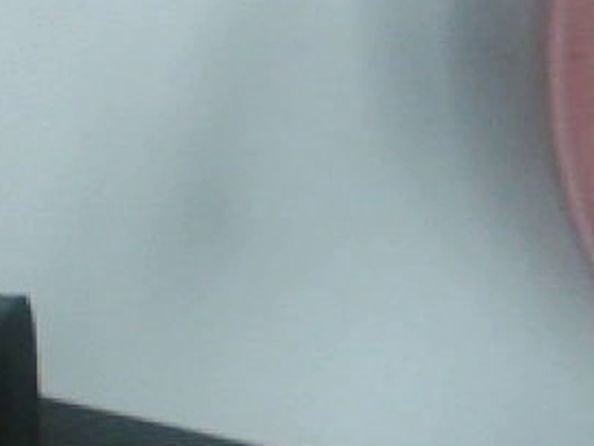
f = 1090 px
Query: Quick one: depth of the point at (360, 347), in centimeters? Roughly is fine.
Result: 24
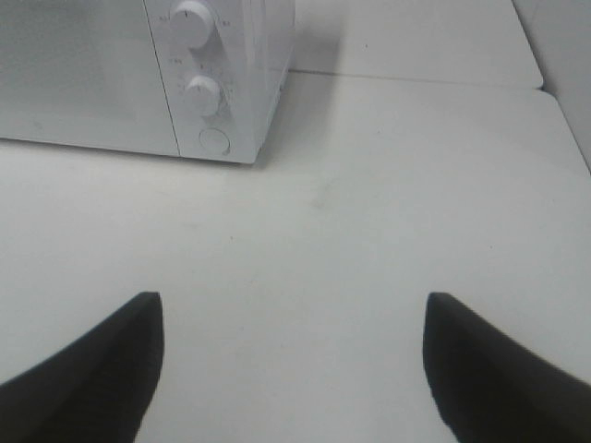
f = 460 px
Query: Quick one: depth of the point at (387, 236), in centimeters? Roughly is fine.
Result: 48
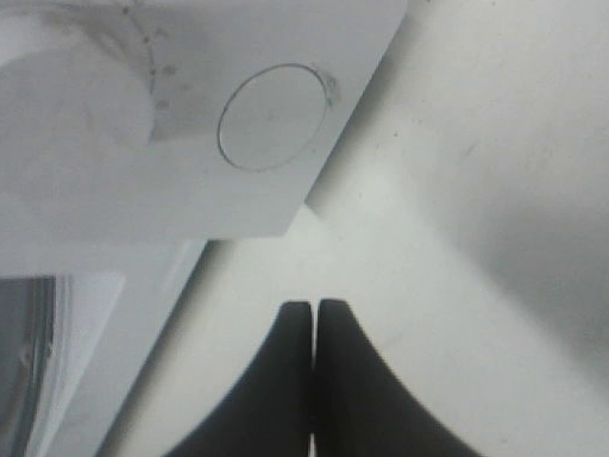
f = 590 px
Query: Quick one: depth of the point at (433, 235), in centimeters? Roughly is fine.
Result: 18
